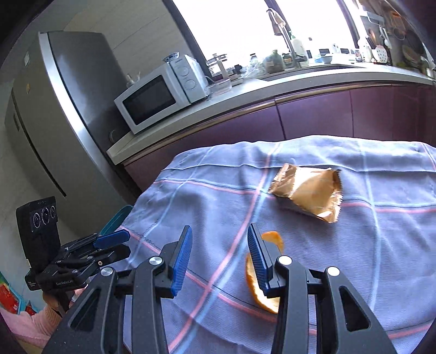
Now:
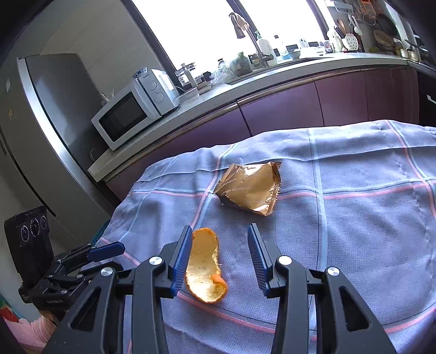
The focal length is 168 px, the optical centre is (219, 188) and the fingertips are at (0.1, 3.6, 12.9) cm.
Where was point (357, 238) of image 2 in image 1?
[401, 250]
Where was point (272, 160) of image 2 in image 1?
[329, 166]
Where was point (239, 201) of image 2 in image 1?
[303, 204]
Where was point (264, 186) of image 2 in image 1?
[325, 192]
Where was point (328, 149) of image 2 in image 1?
[376, 163]
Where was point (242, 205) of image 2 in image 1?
[306, 209]
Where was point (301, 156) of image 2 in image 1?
[353, 165]
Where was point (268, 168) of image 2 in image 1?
[329, 174]
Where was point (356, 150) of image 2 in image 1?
[399, 169]
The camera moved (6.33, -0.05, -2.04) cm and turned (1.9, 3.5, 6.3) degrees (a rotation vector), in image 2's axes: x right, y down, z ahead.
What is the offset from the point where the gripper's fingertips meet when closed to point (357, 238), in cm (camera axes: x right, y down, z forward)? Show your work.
In image 1: (401, 250)
Lens distortion: too large to triangulate
Depth by eye ≈ 11.4 cm
Right of the camera ≈ 13.2 cm
Down from the camera ≈ 4.9 cm
Offset = (right, down, depth) - fingertips = (13.2, 4.9, 11.4) - (0.1, 3.6, 12.9) = (13.1, 1.3, -1.5) cm
Is that point where the fingertips would close? no
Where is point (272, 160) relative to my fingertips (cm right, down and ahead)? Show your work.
In image 1: (329, 166)
Lens distortion: too large to triangulate
Depth by eye ≈ 24.1 cm
Right of the camera ≈ 8.0 cm
Down from the camera ≈ -4.2 cm
Offset = (right, down, depth) - fingertips = (8.0, -4.2, 24.1) - (0.1, 3.6, 12.9) = (7.9, -7.8, 11.2) cm
Is that point where the fingertips would close? no
